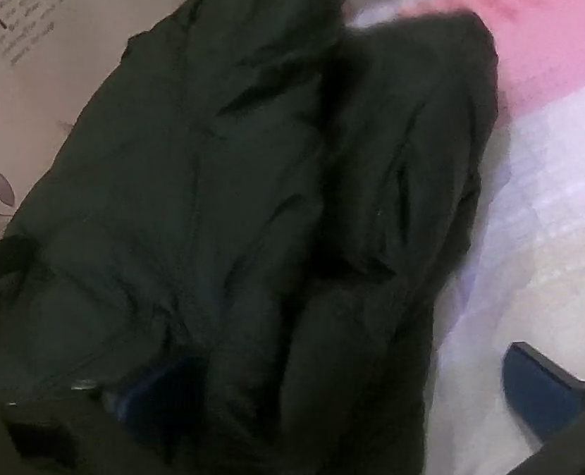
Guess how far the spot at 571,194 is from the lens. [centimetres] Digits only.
18.6

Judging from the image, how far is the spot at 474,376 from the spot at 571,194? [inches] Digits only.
3.4

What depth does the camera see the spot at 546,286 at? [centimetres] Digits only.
16.4

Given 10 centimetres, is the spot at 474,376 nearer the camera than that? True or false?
False

